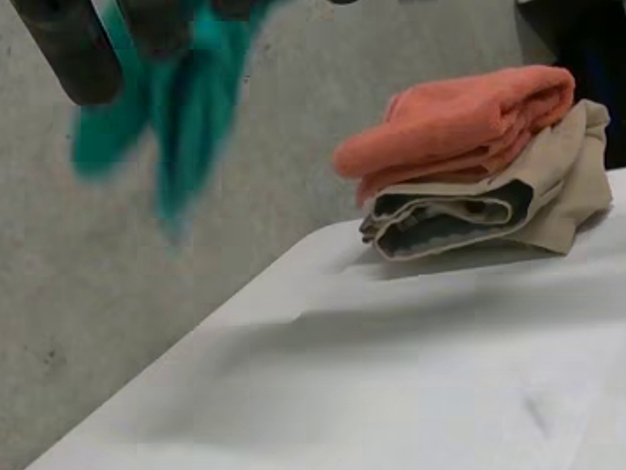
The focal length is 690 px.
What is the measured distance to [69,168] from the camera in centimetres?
77.5

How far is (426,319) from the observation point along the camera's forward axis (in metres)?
0.610

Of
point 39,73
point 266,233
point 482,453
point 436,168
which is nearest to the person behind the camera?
point 482,453

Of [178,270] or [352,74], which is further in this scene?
[352,74]

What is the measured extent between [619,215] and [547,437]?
31.1cm

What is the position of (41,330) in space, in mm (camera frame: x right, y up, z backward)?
(-279, -98, -730)

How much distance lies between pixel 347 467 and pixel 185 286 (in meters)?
0.456

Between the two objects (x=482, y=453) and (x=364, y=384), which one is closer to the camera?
(x=482, y=453)

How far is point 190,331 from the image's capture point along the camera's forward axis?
85.9 centimetres

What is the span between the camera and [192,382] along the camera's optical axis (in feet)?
2.317

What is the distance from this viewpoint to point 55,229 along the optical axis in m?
0.755

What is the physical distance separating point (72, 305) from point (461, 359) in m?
0.440

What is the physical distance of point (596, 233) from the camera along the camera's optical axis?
623 millimetres

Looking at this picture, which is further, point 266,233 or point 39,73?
point 266,233

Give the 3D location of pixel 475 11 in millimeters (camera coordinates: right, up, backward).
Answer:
(364, 499, -1530)

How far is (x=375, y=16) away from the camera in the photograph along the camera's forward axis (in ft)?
4.054

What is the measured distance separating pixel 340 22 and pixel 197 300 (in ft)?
1.815

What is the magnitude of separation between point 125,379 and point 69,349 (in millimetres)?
76

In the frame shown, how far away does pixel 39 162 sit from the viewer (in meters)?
0.751

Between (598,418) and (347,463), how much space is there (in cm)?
16.7

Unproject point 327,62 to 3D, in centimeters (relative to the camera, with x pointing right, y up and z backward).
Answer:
(2.6, 27.9, -112.6)

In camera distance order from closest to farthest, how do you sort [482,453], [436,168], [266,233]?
[482,453] < [436,168] < [266,233]

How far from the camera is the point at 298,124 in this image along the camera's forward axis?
1055 millimetres
